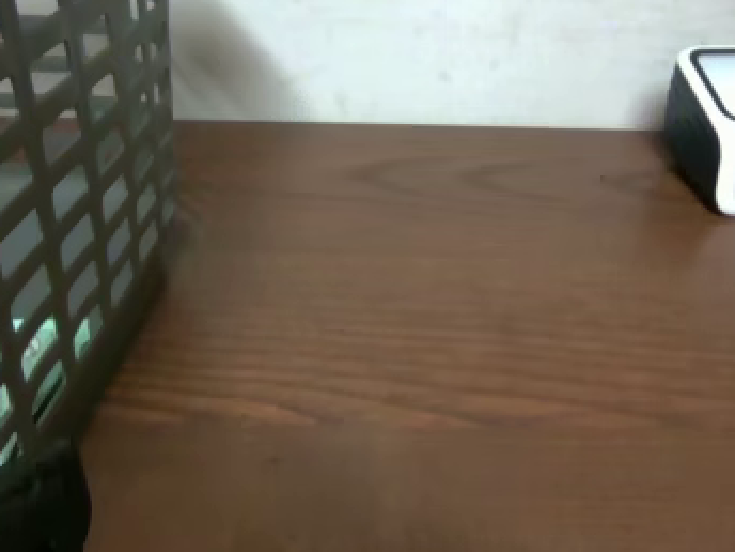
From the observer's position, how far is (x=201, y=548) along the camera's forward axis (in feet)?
0.92

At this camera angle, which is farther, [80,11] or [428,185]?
[428,185]

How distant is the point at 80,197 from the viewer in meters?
0.28

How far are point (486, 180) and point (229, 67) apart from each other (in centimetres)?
23.5

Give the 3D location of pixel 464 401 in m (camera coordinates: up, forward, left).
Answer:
(-0.060, 0.339, -0.048)

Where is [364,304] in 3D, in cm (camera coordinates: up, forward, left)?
(-1.6, 40.2, 0.1)

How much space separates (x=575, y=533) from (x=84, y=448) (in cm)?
21.5

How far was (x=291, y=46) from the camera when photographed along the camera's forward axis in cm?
56.4

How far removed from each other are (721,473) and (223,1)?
475mm

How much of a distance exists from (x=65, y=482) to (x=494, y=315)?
31.5cm

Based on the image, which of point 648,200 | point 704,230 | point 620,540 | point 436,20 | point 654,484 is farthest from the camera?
point 436,20

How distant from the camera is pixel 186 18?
0.56 m

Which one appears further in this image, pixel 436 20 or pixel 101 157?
pixel 436 20

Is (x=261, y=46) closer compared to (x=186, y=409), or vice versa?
(x=186, y=409)

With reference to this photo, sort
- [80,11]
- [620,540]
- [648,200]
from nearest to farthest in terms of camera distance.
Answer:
1. [80,11]
2. [620,540]
3. [648,200]

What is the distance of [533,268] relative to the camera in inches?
16.80

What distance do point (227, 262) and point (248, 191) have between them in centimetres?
9.0

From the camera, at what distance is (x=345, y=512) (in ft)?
0.96

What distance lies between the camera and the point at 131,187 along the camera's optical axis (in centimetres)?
33.5

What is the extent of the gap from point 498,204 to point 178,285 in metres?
0.22

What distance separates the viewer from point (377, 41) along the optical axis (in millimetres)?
557

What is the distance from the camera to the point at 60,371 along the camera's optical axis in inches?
11.41

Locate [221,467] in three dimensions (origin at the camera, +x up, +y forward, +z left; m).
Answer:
(-0.083, 0.312, 0.063)
